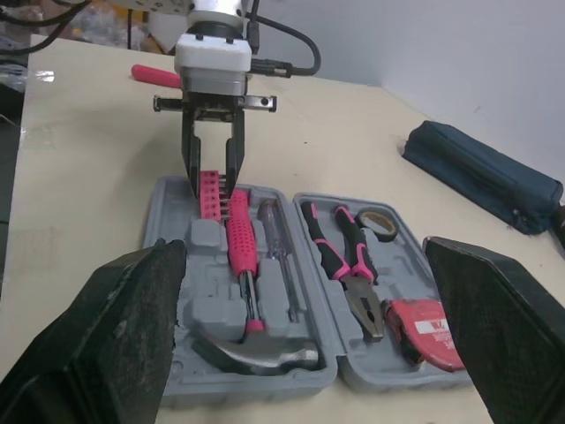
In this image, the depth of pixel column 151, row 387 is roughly 7.0 centimetres.
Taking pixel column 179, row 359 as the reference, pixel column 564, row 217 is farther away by 31.6 centimetres.
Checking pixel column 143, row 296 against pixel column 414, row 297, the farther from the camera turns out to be pixel column 414, row 297.
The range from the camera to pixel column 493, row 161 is 53.2 centimetres.
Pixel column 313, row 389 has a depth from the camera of 19.0 centimetres.
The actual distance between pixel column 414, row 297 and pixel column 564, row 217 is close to 39.1 centimetres.
